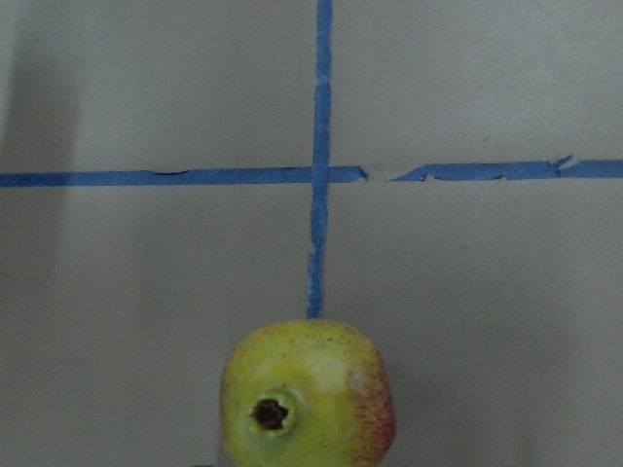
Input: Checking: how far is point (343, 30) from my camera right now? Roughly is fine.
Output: 11 inches
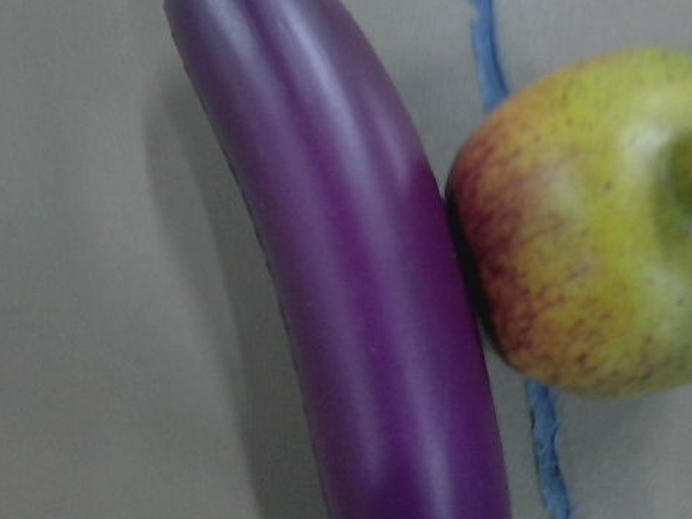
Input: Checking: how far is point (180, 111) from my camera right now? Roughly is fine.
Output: 7 inches
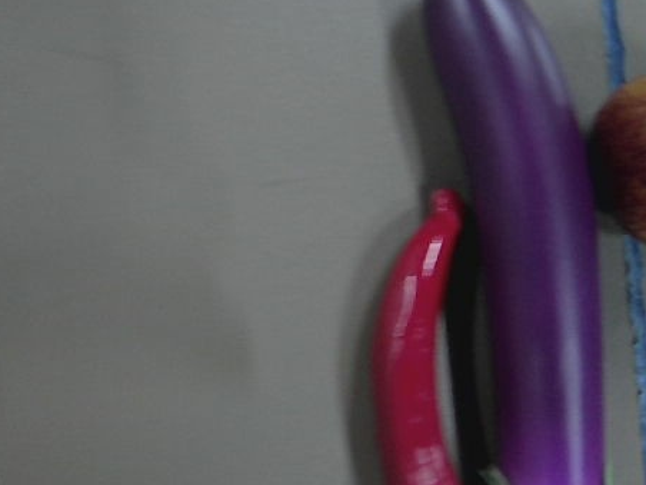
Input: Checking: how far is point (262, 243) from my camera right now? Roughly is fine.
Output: 9 inches
